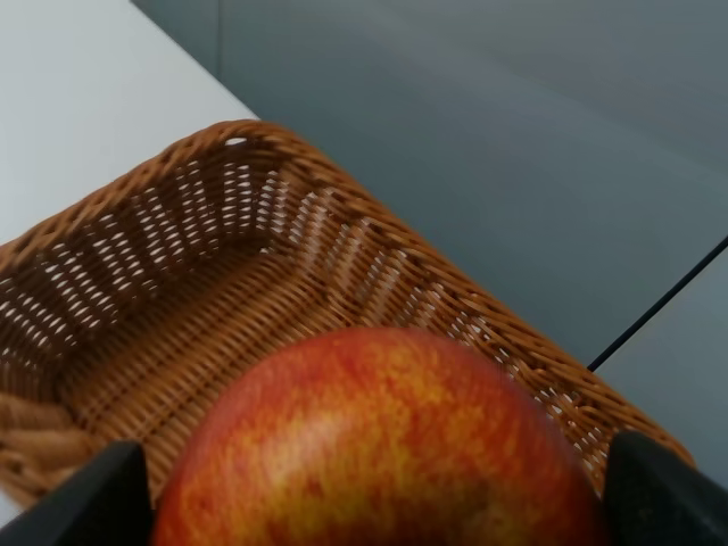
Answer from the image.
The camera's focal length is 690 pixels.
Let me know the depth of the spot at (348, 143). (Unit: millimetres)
674 millimetres
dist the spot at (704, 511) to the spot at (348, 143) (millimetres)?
609 millimetres
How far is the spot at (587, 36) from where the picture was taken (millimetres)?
469 millimetres
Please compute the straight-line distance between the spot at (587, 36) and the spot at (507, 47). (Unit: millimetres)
60 millimetres
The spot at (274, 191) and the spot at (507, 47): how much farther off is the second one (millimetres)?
113 millimetres
